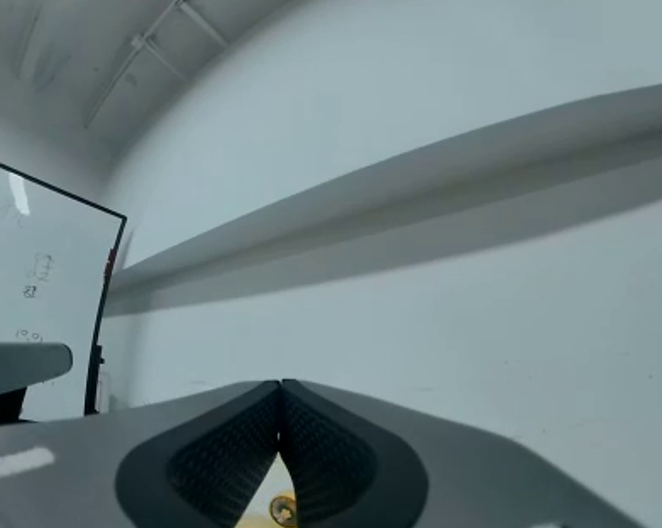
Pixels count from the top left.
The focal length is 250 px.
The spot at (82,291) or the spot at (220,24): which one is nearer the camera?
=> the spot at (82,291)
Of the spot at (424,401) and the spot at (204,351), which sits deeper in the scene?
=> the spot at (204,351)
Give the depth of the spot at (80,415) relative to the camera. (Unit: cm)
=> 55.5 cm
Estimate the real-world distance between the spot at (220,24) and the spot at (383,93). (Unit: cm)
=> 154.2 cm
